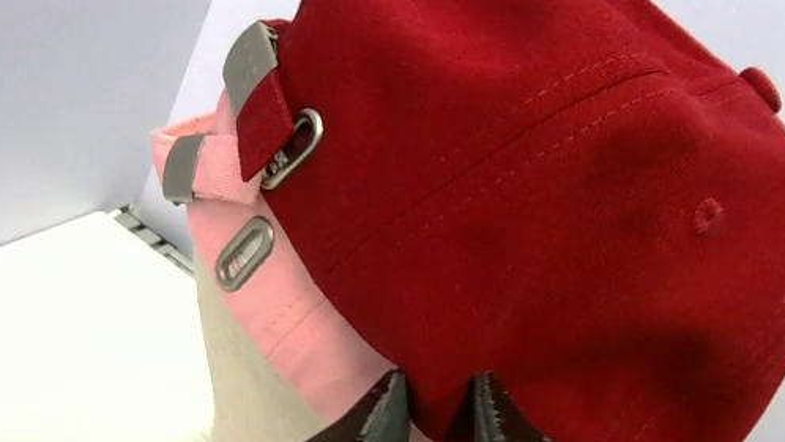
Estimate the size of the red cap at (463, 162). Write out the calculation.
Actual size: about 16.1 cm
Opposite edges: (278, 33), (780, 383)
Size in pixels = sqrt((780 - 278)^2 + (383 - 33)^2) = 612 px
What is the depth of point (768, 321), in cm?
15.3
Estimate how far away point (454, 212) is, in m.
0.14
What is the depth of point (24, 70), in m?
0.46
